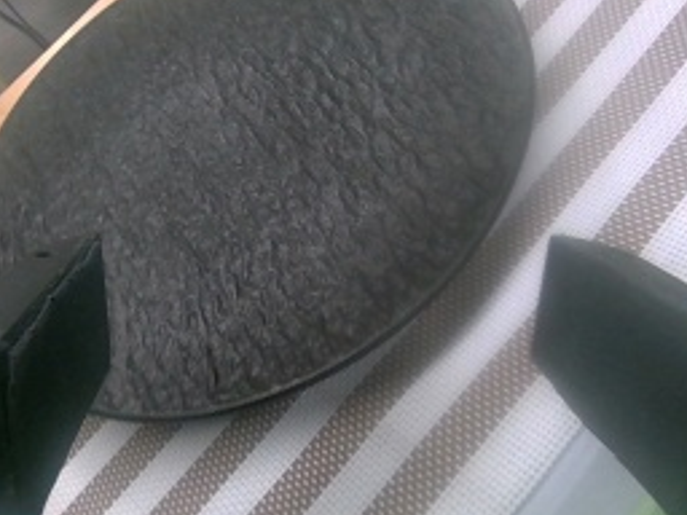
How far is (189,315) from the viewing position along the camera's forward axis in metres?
0.173

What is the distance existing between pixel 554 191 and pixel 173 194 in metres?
0.125

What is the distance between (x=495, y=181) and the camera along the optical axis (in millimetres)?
158

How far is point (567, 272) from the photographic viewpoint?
0.324 feet

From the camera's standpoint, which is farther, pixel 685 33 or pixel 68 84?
pixel 68 84

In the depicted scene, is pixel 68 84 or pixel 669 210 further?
pixel 68 84

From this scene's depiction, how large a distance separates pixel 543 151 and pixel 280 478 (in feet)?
0.398

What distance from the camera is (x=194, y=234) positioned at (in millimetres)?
193

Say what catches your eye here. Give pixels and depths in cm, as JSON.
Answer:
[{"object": "plate", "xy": [258, 164], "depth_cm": 20.1}]

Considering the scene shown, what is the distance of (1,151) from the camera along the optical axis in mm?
223

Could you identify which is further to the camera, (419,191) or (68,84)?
(68,84)

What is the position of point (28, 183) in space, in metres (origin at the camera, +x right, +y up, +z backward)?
(-0.126, 0.030, -0.217)

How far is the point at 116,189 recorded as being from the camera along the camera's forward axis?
8.37 inches

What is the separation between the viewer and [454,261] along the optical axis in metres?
0.149

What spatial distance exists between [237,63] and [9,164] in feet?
0.335

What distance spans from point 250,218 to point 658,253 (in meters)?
0.114

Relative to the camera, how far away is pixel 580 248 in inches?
3.80

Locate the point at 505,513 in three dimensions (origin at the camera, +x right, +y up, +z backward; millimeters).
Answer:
(36, -58, -138)
